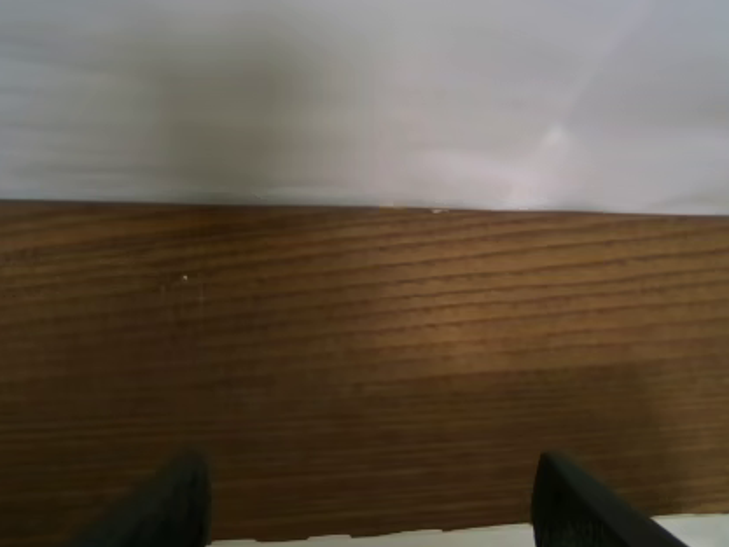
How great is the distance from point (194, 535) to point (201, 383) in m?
0.14

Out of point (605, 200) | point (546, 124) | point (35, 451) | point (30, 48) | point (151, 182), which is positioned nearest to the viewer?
point (30, 48)

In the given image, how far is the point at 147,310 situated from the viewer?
0.784 feet

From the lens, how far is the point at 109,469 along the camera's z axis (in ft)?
0.69

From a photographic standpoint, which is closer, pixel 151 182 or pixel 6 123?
pixel 6 123

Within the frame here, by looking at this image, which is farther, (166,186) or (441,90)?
(166,186)

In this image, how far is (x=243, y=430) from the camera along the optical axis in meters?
0.22

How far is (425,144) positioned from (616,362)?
5.08 inches

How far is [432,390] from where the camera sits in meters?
0.24

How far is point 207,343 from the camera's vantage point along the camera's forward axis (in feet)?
0.77

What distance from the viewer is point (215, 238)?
0.26 meters

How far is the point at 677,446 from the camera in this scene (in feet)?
0.78

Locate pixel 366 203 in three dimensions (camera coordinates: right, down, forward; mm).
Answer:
(1, -34, 272)

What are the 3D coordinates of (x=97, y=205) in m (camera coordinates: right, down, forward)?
(-0.122, -0.031, 0.259)

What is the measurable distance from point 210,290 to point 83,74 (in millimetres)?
96

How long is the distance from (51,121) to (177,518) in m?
0.19

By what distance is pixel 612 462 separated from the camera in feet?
0.76

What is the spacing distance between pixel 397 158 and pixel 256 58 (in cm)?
7.7

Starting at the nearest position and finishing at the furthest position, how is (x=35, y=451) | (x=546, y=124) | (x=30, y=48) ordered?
(x=30, y=48) < (x=35, y=451) < (x=546, y=124)

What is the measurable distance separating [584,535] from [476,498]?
15.5 cm

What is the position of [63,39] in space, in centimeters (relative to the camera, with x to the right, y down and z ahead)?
(-9.8, -7.6, 18.3)

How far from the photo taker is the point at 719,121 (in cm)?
23.4

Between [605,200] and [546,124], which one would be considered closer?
[546,124]
